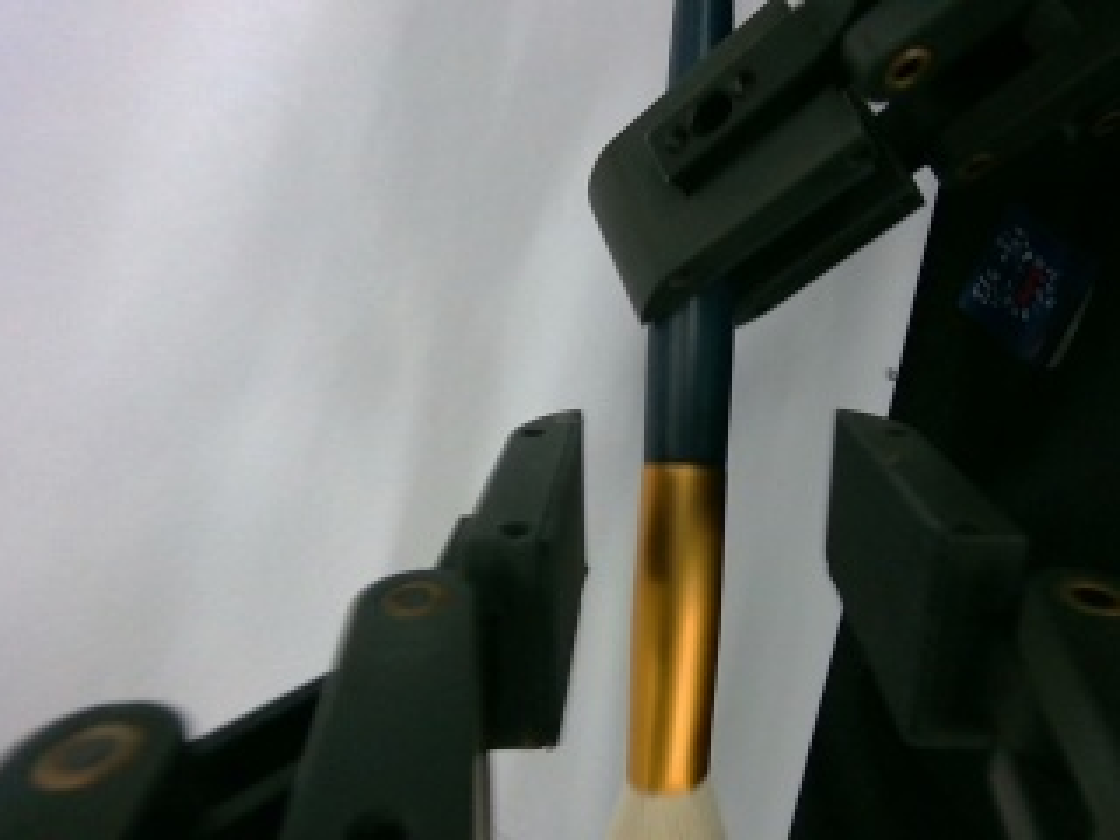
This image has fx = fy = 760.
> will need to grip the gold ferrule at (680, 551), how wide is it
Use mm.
about 10 mm
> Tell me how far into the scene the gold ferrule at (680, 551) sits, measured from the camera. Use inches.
about 4 in
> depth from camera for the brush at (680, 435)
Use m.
about 0.09 m
